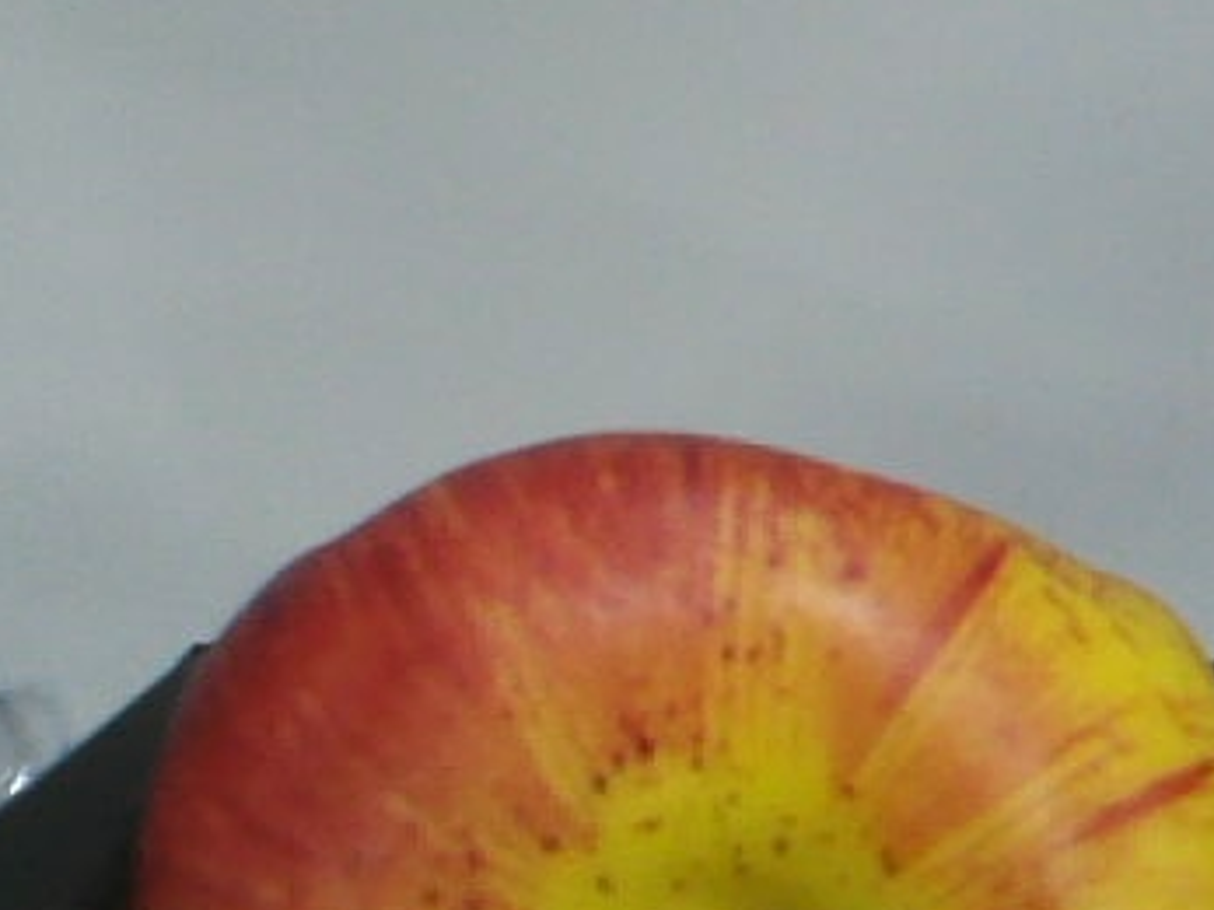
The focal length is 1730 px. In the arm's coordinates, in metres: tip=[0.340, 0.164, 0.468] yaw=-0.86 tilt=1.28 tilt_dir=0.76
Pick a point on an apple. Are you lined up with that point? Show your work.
Apple: at (704, 855)
Going straight down, the gripper lands at: (731, 779)
Gap right in the image ≈ 0.002 m
Gap up in the image ≈ -0.024 m
Image right, in the arm's axes = (cos(yaw), sin(yaw)) = (cos(-0.86), sin(-0.86)) = (0.652, -0.758)
Image up, in the arm's axes = (-sin(yaw), cos(yaw)) = (0.758, 0.652)
Move = gap right × image right + gap up × image up = 0.002 × (0.652, -0.758) + (-0.024) × (0.758, 0.652) = (-0.017, -0.017) m
Goal = tip + move = (0.340, 0.164) + (-0.017, -0.017) = (0.323, 0.147) m
Length of the move = √((-0.017)² + (-0.017)²) = 0.024 m
Lined up (within 0.02 m)? 0.024 ≥ 0.02, so no
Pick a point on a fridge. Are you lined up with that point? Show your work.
Fridge: at (743, 19)
Going straight down, the gripper lands at: (731, 779)
Gap right in the image ≈ 0.002 m
Gap up in the image ≈ 0.117 m
Image right, in the arm's axes = (cos(yaw), sin(yaw)) = (cos(-0.86), sin(-0.86)) = (0.652, -0.758)
Image up, in the arm's axes = (-sin(yaw), cos(yaw)) = (0.758, 0.652)
Move = gap right × image right + gap up × image up = 0.002 × (0.652, -0.758) + 0.117 × (0.758, 0.652) = (0.090, 0.075) m
Goal = tip + move = (0.340, 0.164) + (0.090, 0.075) = (0.430, 0.239) m
Length of the move = √(0.090² + 0.075²) = 0.117 m
Lined up (within 0.02 m)? 0.117 ≥ 0.02, so no
